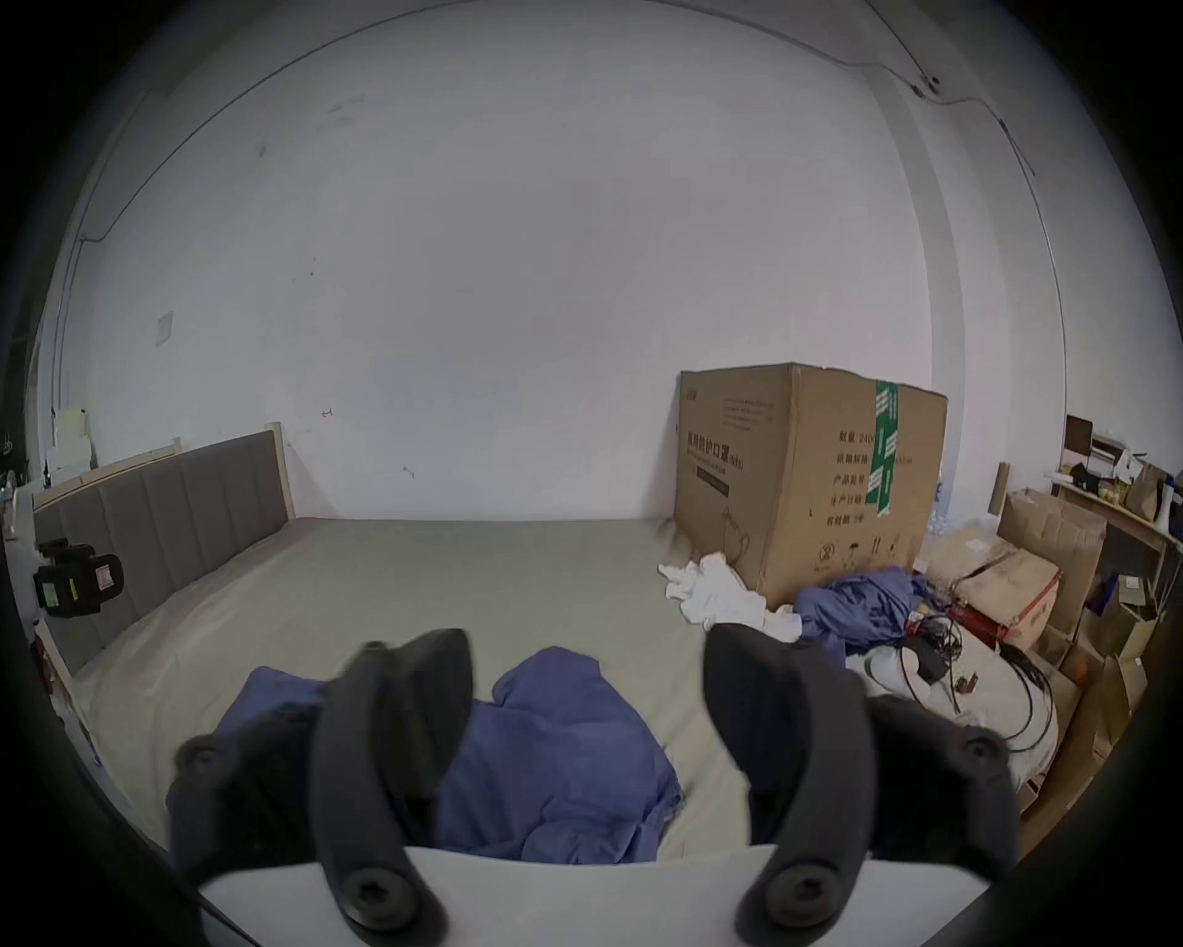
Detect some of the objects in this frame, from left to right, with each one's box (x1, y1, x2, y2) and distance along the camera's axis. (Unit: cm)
white cloth: [658, 552, 802, 643]; 66.7 cm
large cardboard box: [675, 364, 947, 609]; 55.8 cm
blue cloth: [793, 567, 920, 664]; 49.4 cm

